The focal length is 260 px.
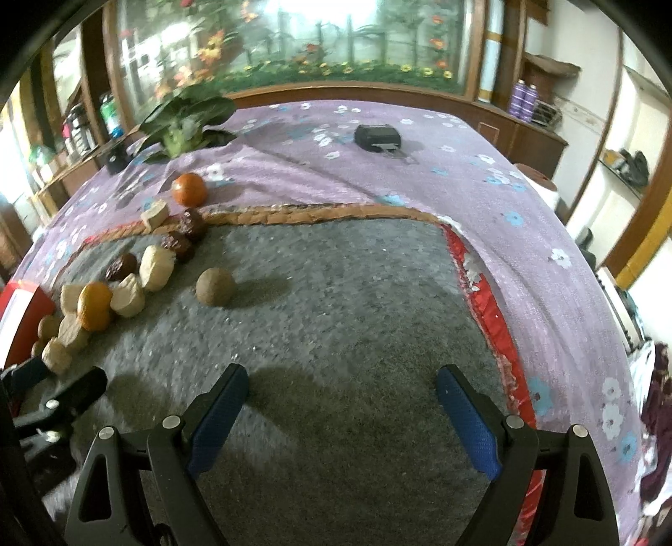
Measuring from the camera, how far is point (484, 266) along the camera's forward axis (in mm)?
152

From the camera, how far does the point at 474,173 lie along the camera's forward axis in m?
0.247

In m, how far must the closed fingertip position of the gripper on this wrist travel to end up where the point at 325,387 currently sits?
0.018

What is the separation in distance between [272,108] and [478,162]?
42.8 centimetres

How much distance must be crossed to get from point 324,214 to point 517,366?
15.4cm

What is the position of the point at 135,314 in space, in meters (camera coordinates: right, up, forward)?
(-0.133, -0.010, 0.131)

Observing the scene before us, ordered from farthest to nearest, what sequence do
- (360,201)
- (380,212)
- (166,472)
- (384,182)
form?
(384,182) > (360,201) > (380,212) > (166,472)

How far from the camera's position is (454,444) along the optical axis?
0.306ft

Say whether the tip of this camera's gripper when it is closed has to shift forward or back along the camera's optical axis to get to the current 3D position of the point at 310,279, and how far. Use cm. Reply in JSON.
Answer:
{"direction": "forward", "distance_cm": 1.9}

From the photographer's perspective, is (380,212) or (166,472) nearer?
(166,472)

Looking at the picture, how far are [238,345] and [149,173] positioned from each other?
0.360 m

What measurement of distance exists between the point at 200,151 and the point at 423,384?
0.360 meters

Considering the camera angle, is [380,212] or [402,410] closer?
[402,410]

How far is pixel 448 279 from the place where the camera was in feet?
0.473

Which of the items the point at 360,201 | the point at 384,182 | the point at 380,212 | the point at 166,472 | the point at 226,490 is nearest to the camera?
the point at 166,472

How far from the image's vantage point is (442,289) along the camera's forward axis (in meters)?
0.140

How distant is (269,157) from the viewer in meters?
0.223

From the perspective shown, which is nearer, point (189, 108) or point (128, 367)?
point (128, 367)

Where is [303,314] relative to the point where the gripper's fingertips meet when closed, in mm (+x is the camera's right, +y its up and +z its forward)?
(-20, 28, 6)

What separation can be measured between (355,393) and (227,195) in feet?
0.661

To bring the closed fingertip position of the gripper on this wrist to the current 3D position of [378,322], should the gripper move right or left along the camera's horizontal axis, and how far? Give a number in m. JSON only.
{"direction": "right", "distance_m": 0.019}

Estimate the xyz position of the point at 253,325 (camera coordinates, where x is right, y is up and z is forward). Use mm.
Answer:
(-45, -14, 131)

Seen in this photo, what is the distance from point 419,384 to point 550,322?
0.108 m

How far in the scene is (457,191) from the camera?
22.1 centimetres

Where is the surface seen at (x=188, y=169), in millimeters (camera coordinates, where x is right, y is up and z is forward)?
(-191, 165, 258)

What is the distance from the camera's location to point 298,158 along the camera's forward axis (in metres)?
0.260

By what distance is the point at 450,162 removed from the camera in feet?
0.862
